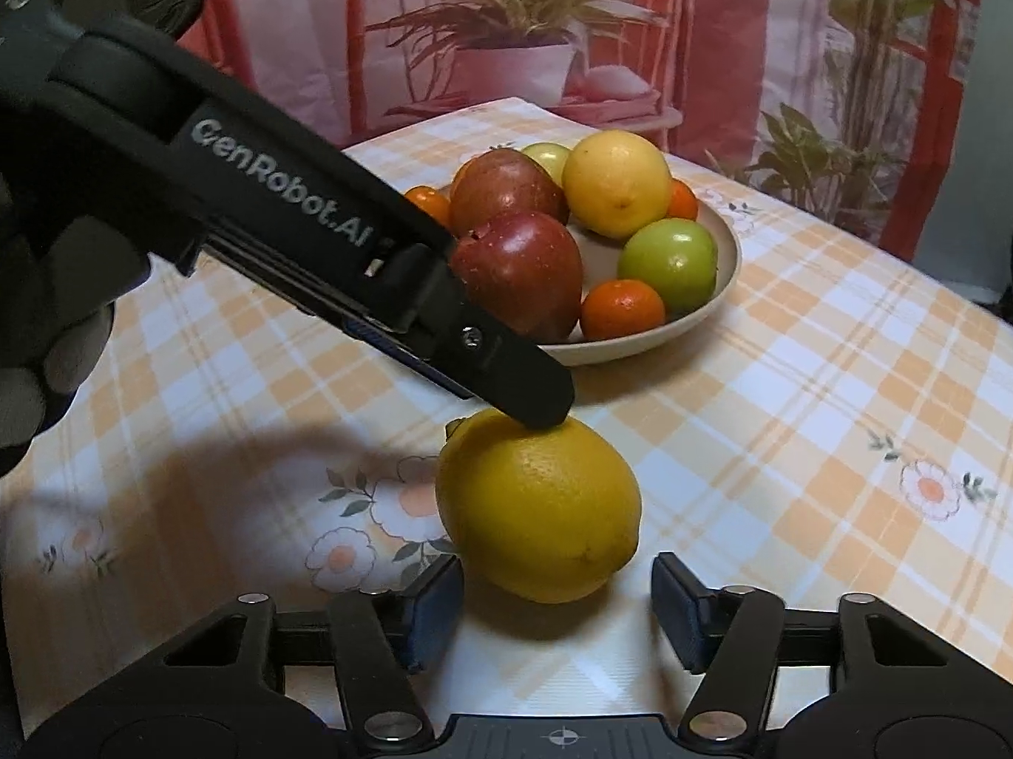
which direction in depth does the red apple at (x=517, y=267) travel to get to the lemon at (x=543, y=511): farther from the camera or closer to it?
Closer
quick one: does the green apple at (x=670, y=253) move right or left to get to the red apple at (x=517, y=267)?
Left
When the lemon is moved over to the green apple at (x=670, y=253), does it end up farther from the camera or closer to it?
Farther
